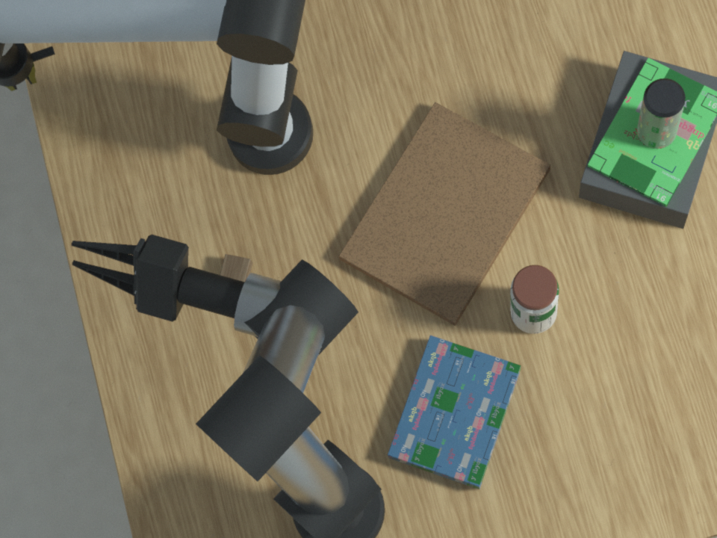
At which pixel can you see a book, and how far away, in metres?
(644,161), 2.410 metres

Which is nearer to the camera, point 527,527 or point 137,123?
point 527,527

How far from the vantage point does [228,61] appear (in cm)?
258.5

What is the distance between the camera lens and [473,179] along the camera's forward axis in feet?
8.156

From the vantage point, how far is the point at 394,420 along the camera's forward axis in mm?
2432

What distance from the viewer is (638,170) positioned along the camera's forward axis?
2.407 meters

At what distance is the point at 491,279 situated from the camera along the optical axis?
2471mm

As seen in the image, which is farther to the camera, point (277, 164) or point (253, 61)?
point (277, 164)

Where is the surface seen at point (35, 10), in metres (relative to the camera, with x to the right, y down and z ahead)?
(-0.393, -0.314, 2.191)

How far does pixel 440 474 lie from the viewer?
2389mm

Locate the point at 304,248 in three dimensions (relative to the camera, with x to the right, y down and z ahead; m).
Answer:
(-0.075, -0.029, 2.504)

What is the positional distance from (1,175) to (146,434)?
3.905 feet

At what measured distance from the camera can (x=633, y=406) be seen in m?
2.410

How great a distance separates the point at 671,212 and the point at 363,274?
42.7 centimetres

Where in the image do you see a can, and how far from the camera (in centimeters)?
(660, 113), 228.5 centimeters

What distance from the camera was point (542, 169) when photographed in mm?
2481

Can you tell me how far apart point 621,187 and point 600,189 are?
29 millimetres

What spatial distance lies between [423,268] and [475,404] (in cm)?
20.2

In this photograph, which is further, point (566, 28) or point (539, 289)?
point (566, 28)
